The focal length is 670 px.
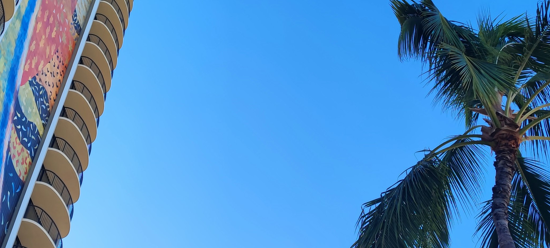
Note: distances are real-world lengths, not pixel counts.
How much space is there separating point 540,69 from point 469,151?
7.36ft

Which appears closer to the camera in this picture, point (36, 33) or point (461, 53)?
point (461, 53)

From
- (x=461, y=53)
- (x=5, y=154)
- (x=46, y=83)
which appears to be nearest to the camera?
(x=461, y=53)

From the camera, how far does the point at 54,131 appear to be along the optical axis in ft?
96.4

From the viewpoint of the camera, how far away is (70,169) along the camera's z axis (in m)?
29.0

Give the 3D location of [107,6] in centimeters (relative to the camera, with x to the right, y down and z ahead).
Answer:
(-953, -669, 3742)

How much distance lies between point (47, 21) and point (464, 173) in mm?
20820

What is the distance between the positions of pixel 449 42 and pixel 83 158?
22489mm

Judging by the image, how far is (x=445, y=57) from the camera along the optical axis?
544 inches

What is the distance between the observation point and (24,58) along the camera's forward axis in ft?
85.1

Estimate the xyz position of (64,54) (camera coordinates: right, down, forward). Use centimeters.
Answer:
(-1002, -332, 3121)

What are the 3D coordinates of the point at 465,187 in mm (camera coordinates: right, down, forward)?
(3908, 1306, 14154)

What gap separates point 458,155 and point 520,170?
49.1 inches

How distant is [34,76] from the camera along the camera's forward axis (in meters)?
27.2

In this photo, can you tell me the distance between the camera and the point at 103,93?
35.5m

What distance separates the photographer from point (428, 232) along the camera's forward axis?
43.8ft

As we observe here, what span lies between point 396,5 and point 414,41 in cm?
116

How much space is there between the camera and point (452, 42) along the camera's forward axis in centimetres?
1315

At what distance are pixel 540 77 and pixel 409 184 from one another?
10.5ft

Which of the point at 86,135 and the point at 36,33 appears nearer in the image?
the point at 36,33

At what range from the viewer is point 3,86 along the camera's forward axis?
78.5ft

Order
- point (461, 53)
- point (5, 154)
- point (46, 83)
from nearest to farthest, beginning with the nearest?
point (461, 53), point (5, 154), point (46, 83)
